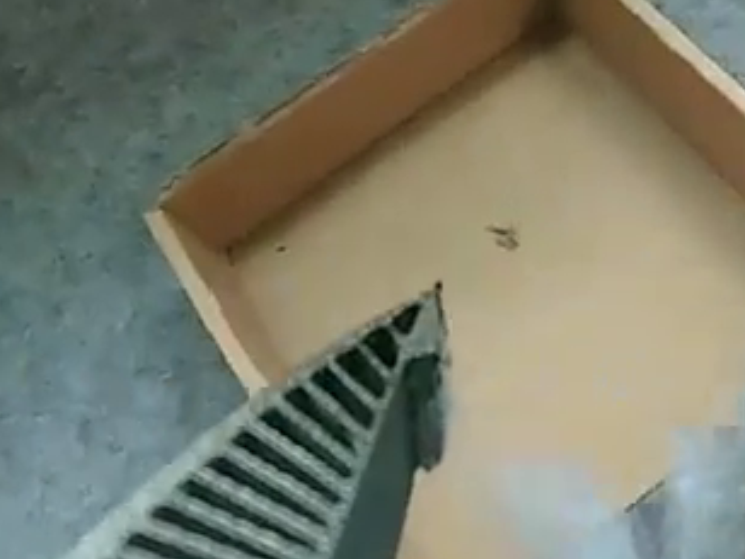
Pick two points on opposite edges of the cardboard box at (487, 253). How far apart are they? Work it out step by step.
Physical size: about 15.0 cm
Endpoints: (329, 74), (669, 459)
Size in pixels = sqrt((669 - 329)^2 + (459 - 74)^2) = 514 px
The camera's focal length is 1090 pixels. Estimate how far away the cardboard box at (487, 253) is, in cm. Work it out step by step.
Distance from the camera = focal length * physical size / size in pixels = 1090 * 15.0 / 514 = 31.8 cm
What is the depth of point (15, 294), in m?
0.366
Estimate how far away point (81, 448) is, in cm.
33.5
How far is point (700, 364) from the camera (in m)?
0.309
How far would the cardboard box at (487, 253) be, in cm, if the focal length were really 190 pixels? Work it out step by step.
Distance from the camera = focal length * physical size / size in pixels = 190 * 15.0 / 514 = 5.5 cm
